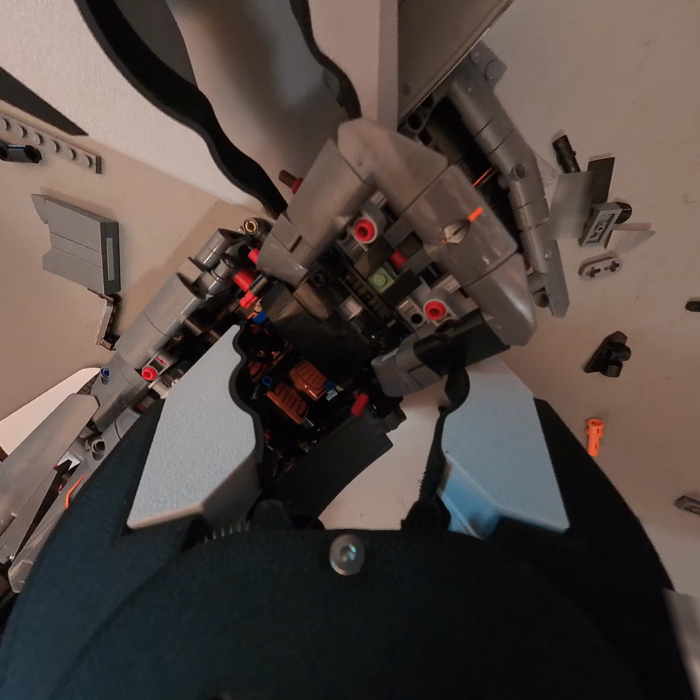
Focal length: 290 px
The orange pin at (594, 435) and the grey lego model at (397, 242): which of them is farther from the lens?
the orange pin

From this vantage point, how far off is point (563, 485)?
63 millimetres

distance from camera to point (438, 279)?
117 millimetres

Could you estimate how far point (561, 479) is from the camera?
65 millimetres

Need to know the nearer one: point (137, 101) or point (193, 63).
point (137, 101)

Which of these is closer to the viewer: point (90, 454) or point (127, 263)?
point (90, 454)

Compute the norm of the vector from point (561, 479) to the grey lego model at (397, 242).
85 millimetres

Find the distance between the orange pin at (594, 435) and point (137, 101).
235 millimetres

